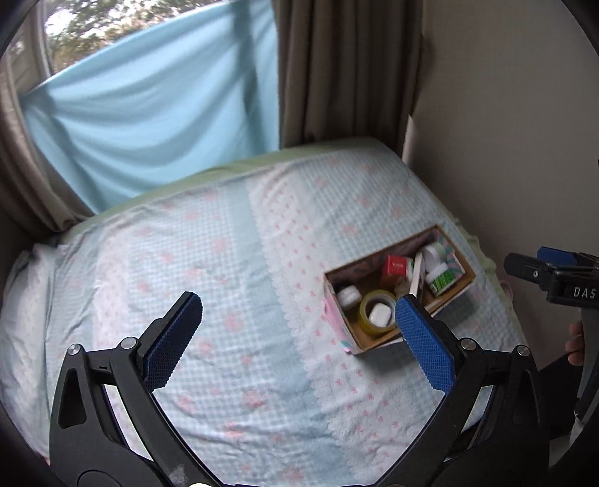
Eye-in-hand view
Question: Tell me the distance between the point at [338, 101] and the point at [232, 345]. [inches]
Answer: Looks like 36.7 in.

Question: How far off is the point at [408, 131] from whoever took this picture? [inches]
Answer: Approximately 40.6 in.

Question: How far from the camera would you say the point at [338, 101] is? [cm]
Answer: Estimated at 83.5 cm.

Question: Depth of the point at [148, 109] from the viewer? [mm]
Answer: It's roughly 718 mm from the lens.

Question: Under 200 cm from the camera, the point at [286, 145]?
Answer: Yes

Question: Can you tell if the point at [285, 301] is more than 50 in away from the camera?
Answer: No

